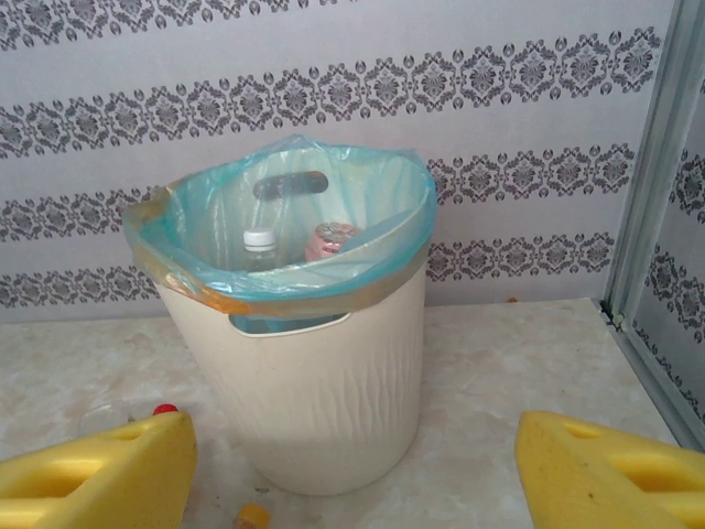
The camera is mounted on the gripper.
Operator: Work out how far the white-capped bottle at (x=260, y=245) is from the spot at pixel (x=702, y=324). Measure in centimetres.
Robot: Roughly 52.4 cm.
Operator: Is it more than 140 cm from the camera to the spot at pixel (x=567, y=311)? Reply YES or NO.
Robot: NO.
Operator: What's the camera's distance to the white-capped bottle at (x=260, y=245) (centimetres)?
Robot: Roughly 41.8 cm.
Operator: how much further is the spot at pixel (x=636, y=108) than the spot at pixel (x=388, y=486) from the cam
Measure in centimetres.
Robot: Roughly 8.1 cm.
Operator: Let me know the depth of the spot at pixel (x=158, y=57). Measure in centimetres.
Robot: Roughly 54.8 cm.
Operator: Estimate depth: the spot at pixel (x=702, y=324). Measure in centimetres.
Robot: Roughly 51.4 cm.
